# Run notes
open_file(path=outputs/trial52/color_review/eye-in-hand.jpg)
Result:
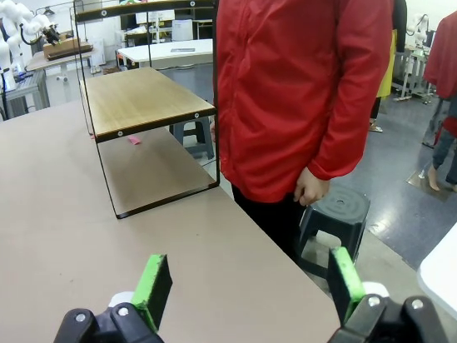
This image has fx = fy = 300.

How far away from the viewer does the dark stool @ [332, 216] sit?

1200 mm.

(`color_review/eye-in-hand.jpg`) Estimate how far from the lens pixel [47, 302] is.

344 mm.

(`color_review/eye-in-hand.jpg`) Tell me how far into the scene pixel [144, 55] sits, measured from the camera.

1814 mm.

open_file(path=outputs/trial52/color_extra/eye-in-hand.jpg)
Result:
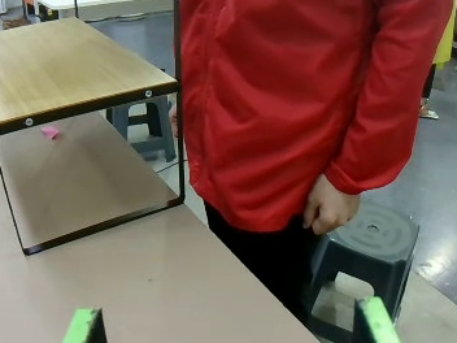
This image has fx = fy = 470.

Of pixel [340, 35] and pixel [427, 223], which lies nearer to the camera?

Pixel [340, 35].

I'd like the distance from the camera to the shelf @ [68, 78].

507 mm.

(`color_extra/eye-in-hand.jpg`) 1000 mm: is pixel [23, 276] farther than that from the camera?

No.

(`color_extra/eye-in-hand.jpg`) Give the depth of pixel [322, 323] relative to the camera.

1373 mm.

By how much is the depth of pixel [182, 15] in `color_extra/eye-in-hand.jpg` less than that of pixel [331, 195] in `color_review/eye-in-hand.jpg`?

594 mm.

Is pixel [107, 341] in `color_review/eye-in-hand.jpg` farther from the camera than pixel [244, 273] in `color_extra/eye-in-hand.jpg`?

No.

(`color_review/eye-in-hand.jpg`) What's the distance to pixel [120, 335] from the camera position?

89 mm.

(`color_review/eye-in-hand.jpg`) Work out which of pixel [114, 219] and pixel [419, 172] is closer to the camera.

Pixel [114, 219].

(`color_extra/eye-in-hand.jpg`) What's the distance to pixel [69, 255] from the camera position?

493 mm.

